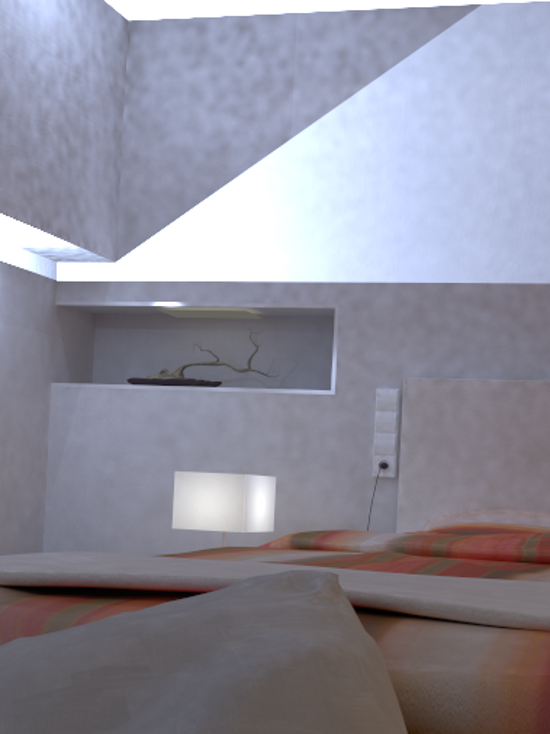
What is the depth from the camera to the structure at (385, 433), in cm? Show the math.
Opposite edges: (388, 388), (383, 477)
True span parallel to the image plane ≈ 28.9 cm
Span in pixels = √((388 − 383)² + (477 − 388)²) = 89 px
Focal length ≈ 1290 px
Distance = focal length × true span / span in pixels = 1290 × 28.9 / 89 = 418.9 cm
